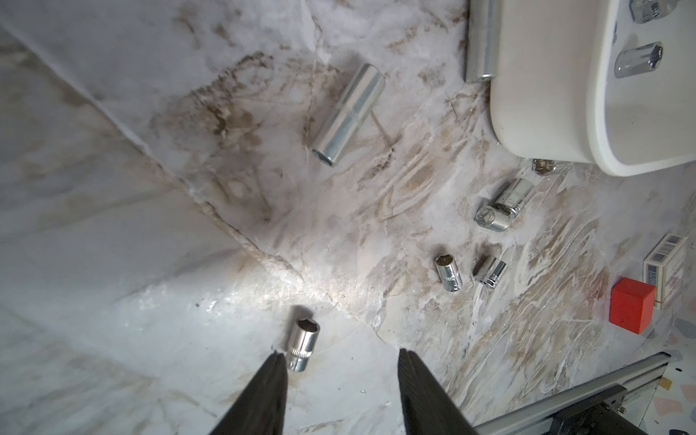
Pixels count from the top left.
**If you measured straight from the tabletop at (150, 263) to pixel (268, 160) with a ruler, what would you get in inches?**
About 2.8 inches, straight-line.

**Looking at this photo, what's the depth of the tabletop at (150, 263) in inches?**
Maybe 4.5 inches.

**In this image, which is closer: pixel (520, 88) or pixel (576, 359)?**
Closer: pixel (520, 88)

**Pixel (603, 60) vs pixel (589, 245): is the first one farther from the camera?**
no

